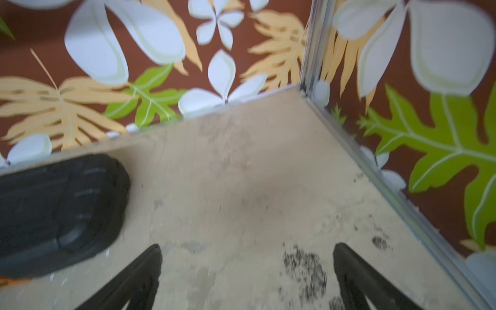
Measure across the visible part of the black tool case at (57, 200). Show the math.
True size ≈ 14.4 cm
Edges: (49, 164), (73, 263)
Apparent size = sqrt((73 - 49)^2 + (263 - 164)^2) = 102 px
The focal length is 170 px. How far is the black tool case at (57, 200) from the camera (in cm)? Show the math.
Distance from the camera = focal length * true size / apparent size = 170 * 14.4 / 102 = 24.0 cm
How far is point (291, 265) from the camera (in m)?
0.228
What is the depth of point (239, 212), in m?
0.274
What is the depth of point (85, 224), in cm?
21.6
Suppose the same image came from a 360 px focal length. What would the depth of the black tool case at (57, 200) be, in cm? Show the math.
Distance from the camera = focal length * true size / apparent size = 360 * 14.4 / 102 = 50.8 cm
